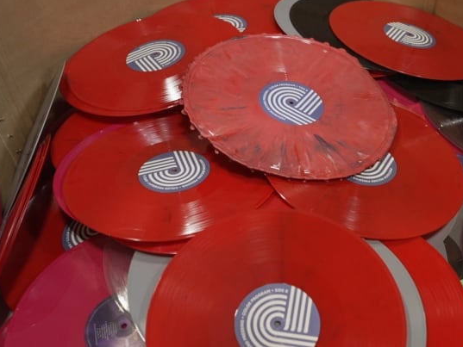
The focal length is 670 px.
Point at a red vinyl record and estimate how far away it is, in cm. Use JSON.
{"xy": [289, 107], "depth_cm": 102.2}
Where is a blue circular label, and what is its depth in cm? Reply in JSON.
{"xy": [174, 171], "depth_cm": 96.9}
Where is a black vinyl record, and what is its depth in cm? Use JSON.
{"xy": [450, 88], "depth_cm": 117.3}
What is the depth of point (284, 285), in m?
0.843
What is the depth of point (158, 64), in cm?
109.2
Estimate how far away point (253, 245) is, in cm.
86.6
